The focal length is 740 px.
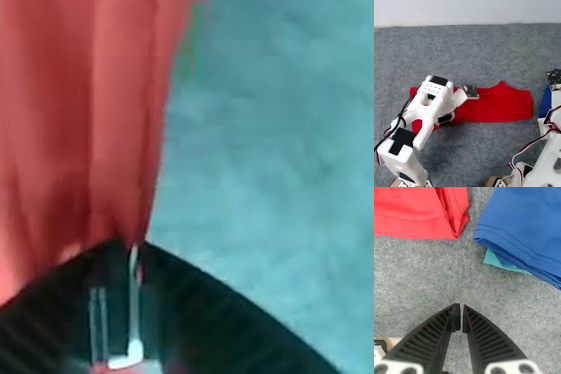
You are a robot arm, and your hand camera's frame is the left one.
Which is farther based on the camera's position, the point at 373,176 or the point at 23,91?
the point at 373,176

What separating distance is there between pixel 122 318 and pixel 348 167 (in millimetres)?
57

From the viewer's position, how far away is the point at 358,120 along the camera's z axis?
0.469 ft

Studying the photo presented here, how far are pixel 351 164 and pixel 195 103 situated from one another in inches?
1.43

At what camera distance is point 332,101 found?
0.456ft

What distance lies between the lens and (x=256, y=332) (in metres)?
0.107

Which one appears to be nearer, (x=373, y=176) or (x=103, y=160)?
(x=103, y=160)

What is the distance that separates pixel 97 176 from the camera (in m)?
0.131

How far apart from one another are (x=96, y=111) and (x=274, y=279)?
2.41 inches

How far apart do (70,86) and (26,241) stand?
0.032m

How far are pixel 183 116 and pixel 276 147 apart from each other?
0.067 feet

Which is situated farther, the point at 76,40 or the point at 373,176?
the point at 373,176

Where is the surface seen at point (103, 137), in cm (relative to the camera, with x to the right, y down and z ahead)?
(-1.4, -0.8, 12.7)

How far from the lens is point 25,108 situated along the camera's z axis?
0.397 feet

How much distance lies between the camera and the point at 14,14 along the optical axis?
11.2 centimetres

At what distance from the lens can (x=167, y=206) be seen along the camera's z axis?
0.480ft

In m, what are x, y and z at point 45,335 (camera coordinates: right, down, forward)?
(-0.020, 0.021, 0.107)

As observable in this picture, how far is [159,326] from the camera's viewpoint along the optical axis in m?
0.116

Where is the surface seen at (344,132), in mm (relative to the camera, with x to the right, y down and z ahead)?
(31, -11, 144)

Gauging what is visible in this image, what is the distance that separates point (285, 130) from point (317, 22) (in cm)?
2.2

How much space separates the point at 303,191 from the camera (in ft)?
0.493
